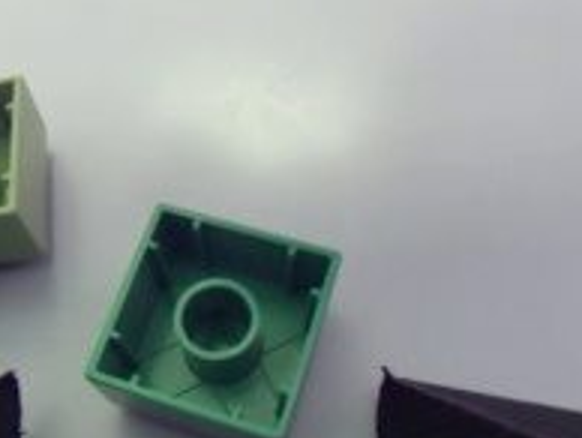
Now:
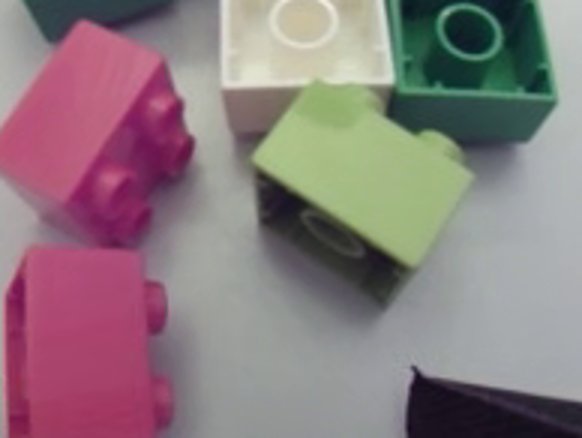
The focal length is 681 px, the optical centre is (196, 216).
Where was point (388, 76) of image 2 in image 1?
out of view
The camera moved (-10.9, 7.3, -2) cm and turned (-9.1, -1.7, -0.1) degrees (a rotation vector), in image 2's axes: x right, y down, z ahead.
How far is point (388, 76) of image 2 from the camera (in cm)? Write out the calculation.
Same point in image 1: out of view, so can't triangulate
Depth by eye ≈ 11.7 cm
